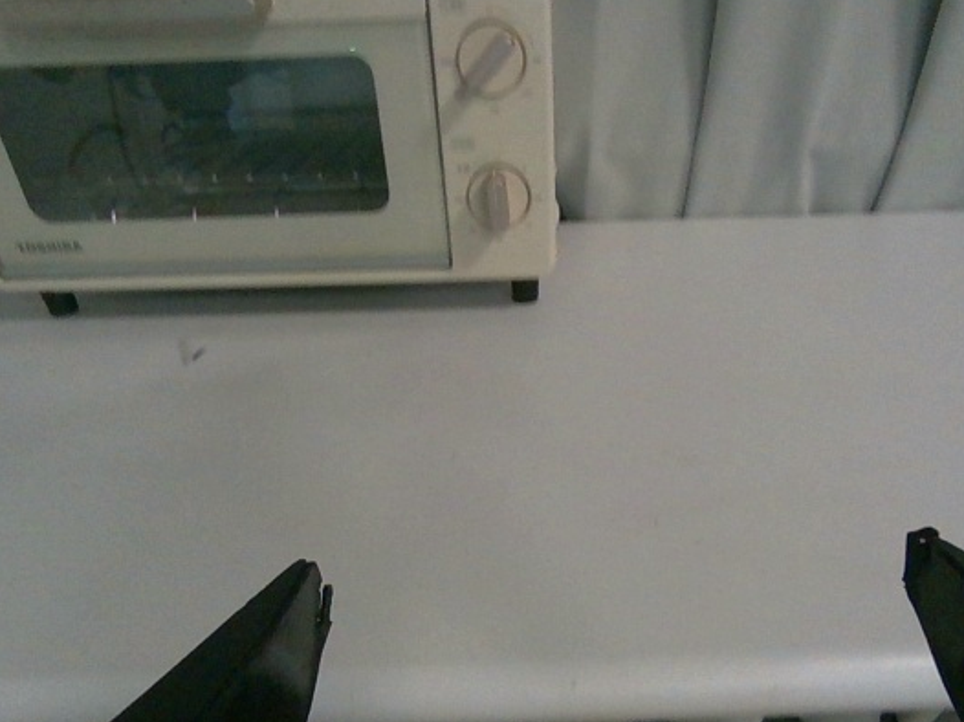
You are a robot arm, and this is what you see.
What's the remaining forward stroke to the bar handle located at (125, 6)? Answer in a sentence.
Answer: Projected onto the approach axis, the distance from the fingertips to the bar handle located at (125, 6) comes to 0.379 m.
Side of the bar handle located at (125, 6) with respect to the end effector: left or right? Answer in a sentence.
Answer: To line up with the bar handle located at (125, 6), the gripper must shift left.
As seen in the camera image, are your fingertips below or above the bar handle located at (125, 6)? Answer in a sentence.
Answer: The fingertips appear below the bar handle located at (125, 6) in the camera image.
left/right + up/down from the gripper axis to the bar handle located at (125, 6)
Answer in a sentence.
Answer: The in-plane displacement from the gripper axis to the bar handle located at (125, 6) amounts to 0.231 m left and 0.060 m up.
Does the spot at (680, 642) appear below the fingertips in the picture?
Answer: Yes.
